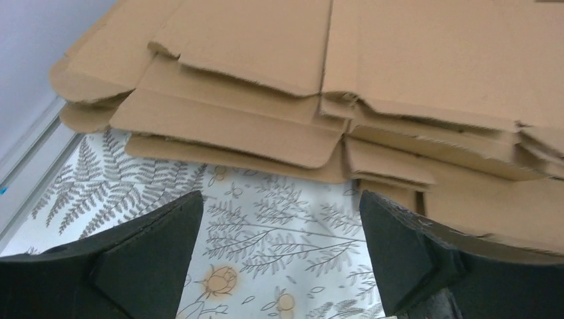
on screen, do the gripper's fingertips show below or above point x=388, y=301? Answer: above
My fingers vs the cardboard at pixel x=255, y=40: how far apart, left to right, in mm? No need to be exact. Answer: 24 millimetres left
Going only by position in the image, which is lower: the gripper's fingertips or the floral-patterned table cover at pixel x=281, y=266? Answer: the floral-patterned table cover at pixel x=281, y=266
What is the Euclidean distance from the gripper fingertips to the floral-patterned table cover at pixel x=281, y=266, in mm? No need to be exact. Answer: ~69 millimetres
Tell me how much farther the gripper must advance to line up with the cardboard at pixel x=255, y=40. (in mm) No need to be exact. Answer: ~175 millimetres
